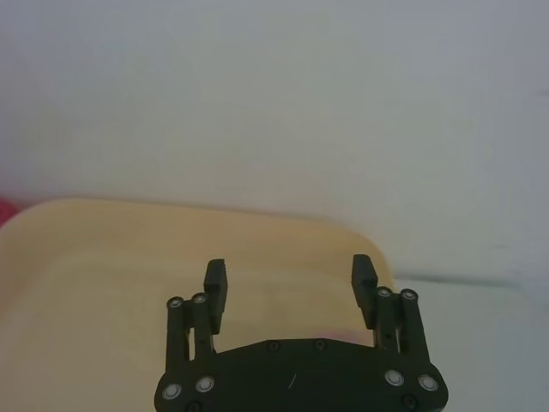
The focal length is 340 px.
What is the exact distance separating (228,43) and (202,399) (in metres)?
0.226

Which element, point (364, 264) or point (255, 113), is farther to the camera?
point (255, 113)

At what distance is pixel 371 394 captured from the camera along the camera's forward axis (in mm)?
96

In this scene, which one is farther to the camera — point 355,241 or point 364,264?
point 355,241

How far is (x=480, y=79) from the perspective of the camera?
0.239 meters

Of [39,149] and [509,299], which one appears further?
[509,299]

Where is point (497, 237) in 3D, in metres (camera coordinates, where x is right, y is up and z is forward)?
(0.240, -0.034, 0.361)

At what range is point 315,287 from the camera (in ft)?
1.143

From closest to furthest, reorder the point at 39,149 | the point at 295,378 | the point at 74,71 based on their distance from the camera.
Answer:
the point at 295,378 < the point at 74,71 < the point at 39,149

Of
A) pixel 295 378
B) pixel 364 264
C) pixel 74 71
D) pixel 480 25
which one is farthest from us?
pixel 74 71

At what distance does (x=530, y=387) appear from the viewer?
13.29 inches

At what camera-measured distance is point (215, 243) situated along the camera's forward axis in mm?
346

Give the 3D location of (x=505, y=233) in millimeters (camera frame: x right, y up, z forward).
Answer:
(245, -29, 356)

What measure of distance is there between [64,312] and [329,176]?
28.6 centimetres

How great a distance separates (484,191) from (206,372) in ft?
1.022

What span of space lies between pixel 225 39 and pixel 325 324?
0.265 m

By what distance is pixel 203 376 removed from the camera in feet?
0.338

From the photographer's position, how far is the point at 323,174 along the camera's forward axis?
0.315m

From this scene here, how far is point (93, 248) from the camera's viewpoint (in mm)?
366

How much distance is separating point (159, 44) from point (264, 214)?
7.29 inches

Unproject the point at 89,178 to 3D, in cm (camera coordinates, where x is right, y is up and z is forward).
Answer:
(-18.7, 2.8, 33.5)

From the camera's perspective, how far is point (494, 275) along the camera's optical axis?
1.335 ft

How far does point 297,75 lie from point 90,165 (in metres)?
0.217
